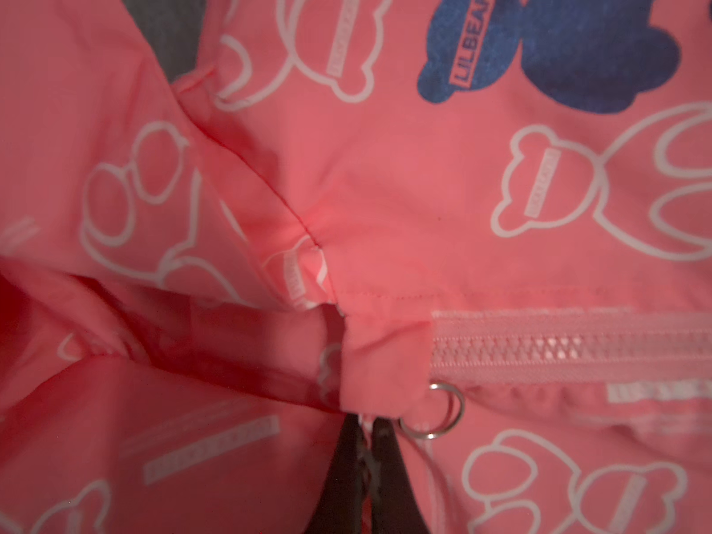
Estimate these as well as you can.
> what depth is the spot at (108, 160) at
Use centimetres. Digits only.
9.2
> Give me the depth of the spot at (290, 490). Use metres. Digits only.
0.092
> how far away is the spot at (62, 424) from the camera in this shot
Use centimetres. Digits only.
10.3
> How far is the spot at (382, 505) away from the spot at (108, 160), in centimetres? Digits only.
11.5
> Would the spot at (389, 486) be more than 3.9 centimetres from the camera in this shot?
Yes.
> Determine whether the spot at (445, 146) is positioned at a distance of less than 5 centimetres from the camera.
No.
